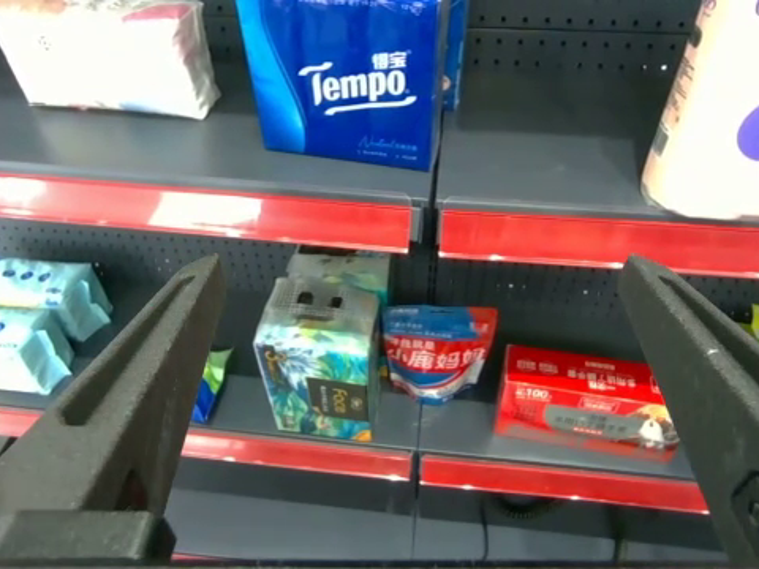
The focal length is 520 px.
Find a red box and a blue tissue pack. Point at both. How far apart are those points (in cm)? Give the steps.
Red box: at (582, 402), depth: about 64.6 cm
Blue tissue pack: at (343, 54), depth: about 40.7 cm
Offset across the image: about 42.5 cm
Depth offset = 64.6 - 40.7 = 23.9 cm
Distance = sqrt(offset across the image^2 + depth offset^2) = sqrt(42.5^2 + 23.9^2) = 48.8 cm
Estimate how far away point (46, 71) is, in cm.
51.7
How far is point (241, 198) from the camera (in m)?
0.44
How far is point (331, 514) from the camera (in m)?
1.00
